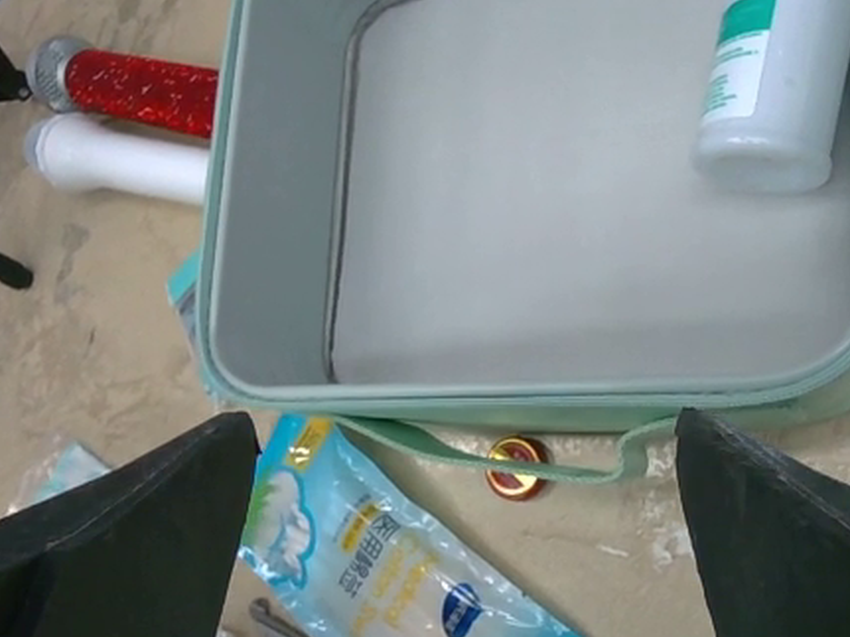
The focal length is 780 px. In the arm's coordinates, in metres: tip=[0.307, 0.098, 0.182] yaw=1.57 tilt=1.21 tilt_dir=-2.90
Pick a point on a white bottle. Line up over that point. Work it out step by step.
White bottle: at (791, 18)
Going straight down, the gripper lands at: (697, 485)
Offset right in the image ≈ 0.056 m
Offset up in the image ≈ 0.140 m
Image right, in the arm's axes = (cos(yaw), sin(yaw)) = (cos(1.57), sin(1.57)) = (0.001, 1.000)
Image up, in the arm's axes = (-sin(yaw), cos(yaw)) = (-1.000, 0.001)
Move = offset right × image right + offset up × image up = 0.056 × (0.001, 1.000) + 0.140 × (-1.000, 0.001) = (-0.140, 0.056) m
Target = tip + move = (0.307, 0.098) + (-0.140, 0.056) = (0.167, 0.154) m
Length of the move = √((-0.140)² + 0.056²) = 0.151 m
Lined up already (within 0.02 m)? 0.151 ≥ 0.02, so no
